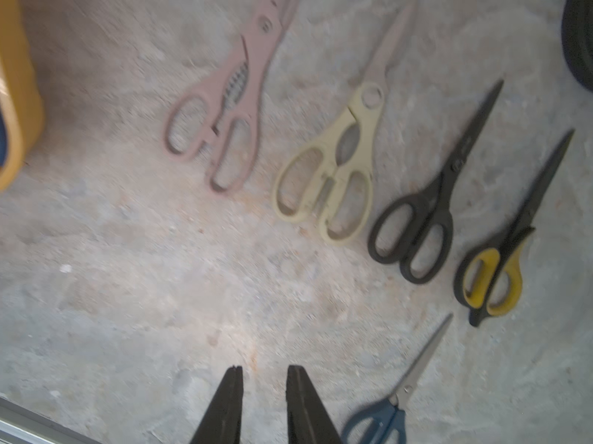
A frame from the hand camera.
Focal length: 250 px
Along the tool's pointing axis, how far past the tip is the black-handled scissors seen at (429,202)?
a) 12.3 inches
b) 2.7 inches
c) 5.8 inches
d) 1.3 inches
c
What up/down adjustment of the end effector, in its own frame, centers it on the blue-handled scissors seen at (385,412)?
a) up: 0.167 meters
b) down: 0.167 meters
b
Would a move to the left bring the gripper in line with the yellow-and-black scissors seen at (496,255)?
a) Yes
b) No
b
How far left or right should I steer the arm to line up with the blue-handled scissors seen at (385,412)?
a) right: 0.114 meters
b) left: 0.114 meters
a
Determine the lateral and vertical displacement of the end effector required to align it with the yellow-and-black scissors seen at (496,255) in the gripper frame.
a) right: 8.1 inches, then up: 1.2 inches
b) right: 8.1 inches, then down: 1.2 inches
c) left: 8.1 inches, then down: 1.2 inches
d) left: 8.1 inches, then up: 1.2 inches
b
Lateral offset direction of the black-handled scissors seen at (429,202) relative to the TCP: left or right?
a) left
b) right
b
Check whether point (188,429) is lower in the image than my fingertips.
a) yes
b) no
a
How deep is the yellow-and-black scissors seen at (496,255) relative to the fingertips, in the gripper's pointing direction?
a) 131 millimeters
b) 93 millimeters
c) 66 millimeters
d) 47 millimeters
a
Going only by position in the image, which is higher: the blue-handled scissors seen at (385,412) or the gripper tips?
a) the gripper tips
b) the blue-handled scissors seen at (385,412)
a
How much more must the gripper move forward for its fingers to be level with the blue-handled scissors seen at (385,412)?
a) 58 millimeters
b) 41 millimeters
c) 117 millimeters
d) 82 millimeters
d
